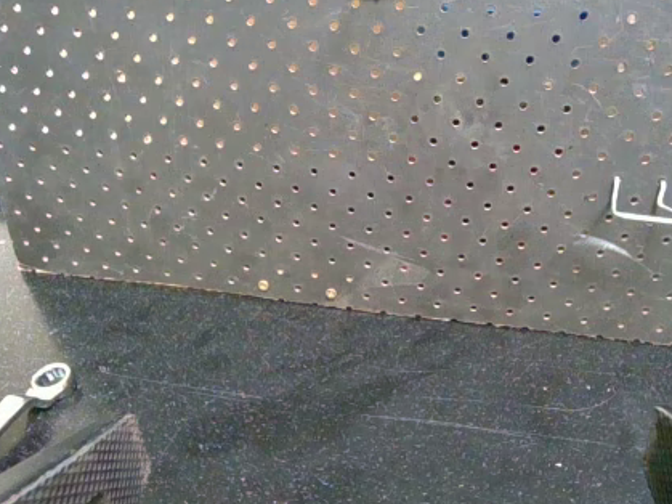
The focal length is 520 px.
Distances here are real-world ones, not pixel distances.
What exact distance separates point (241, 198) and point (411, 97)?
138mm

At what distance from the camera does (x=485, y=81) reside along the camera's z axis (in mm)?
301

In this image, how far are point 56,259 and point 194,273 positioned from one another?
0.379 feet

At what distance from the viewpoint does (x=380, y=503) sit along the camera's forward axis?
0.254 m

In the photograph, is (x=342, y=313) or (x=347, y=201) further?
(x=342, y=313)

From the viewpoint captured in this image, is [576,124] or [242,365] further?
[242,365]

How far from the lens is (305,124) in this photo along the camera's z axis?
338 mm

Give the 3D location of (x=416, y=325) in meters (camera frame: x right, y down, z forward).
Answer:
(0.058, 0.053, 0.372)

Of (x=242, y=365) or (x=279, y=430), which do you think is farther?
(x=242, y=365)

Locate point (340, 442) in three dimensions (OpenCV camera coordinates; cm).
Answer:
(0.3, 10.4, 28.6)

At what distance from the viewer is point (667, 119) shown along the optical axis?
28.6 centimetres

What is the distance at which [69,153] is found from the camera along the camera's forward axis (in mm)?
386

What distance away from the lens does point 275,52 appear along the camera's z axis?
323mm

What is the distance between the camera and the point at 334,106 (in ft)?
1.079

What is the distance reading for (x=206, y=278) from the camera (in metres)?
0.407

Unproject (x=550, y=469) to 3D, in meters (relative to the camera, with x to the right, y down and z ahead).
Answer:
(0.113, 0.115, 0.264)

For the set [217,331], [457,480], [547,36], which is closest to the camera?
[457,480]

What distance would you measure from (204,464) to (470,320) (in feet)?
0.654

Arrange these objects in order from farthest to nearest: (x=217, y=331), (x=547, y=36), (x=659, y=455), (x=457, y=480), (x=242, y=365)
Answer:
(x=217, y=331) > (x=242, y=365) > (x=547, y=36) > (x=457, y=480) > (x=659, y=455)

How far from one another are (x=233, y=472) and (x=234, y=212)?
177 mm

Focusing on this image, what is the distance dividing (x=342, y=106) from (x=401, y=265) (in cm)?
11.6

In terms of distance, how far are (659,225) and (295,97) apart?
0.803ft

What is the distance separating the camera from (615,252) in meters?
0.326
